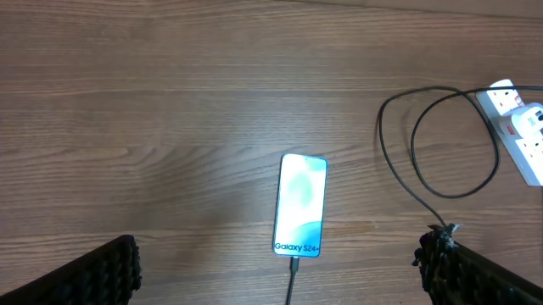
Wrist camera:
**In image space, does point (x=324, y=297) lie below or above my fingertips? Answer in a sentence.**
Point (x=324, y=297) appears below the fingertips in the photo.

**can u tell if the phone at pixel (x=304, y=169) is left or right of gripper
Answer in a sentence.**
The side of the gripper that the phone is on is the right.

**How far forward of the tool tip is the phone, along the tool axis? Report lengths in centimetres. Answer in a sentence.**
For the fingertips to be even with the phone, the arm must advance 31.8 cm.

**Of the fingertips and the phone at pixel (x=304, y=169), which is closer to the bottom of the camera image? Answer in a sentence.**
The fingertips are closer to the bottom edge than the phone at pixel (x=304, y=169).

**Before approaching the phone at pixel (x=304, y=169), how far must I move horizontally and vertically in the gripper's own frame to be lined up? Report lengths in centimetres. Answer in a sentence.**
The sideways and vertical offset from the gripper's axis to the phone at pixel (x=304, y=169) is 5.1 cm right and 14.7 cm down.

